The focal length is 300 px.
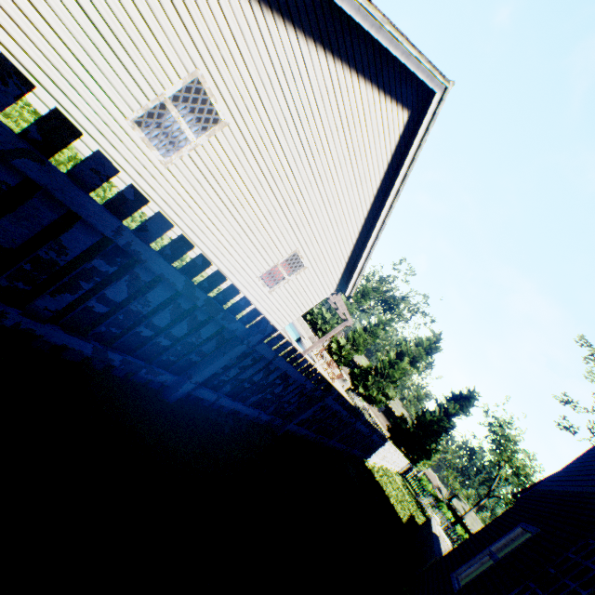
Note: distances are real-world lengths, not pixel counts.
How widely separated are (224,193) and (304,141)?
88.8 inches

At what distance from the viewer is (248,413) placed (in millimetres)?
4047

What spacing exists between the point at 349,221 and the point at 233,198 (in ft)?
13.0

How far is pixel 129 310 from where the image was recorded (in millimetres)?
2109

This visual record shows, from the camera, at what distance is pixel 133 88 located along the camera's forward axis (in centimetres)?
498

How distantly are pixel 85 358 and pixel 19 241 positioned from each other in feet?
3.56

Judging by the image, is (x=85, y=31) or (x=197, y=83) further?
(x=197, y=83)

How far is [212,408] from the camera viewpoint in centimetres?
364

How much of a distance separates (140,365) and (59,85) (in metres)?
4.94

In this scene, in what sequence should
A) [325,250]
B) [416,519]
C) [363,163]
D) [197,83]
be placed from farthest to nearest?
[416,519] > [325,250] > [363,163] > [197,83]

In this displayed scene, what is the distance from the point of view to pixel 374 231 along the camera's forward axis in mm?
9766

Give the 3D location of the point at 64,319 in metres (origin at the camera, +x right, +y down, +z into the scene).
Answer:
(-1.52, 0.14, 1.94)

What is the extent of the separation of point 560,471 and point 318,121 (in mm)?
9759

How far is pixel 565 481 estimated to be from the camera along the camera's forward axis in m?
5.88

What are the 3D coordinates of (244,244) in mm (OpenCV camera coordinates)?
(-1443, -1443, 8172)

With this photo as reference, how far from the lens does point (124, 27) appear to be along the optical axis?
448cm

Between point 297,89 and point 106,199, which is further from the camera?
point 297,89

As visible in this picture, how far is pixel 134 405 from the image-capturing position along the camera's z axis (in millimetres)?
2375

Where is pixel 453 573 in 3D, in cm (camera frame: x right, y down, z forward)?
(275, 486, 525)

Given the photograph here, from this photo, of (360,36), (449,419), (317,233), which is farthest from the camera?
(449,419)

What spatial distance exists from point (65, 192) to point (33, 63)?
485cm

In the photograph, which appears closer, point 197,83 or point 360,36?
point 197,83

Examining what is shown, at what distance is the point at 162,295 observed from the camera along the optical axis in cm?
216
